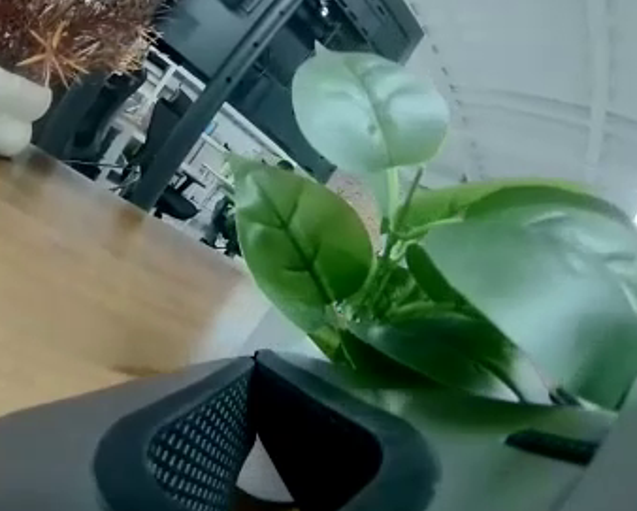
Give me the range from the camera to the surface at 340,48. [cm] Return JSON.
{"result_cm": 66.7}
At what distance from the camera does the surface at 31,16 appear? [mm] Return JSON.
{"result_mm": 94}
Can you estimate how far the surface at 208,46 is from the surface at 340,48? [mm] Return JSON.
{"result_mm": 378}
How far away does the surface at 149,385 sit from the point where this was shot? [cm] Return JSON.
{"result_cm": 7.3}
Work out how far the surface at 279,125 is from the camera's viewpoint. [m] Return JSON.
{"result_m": 0.652}
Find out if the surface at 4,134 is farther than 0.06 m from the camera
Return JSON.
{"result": true}
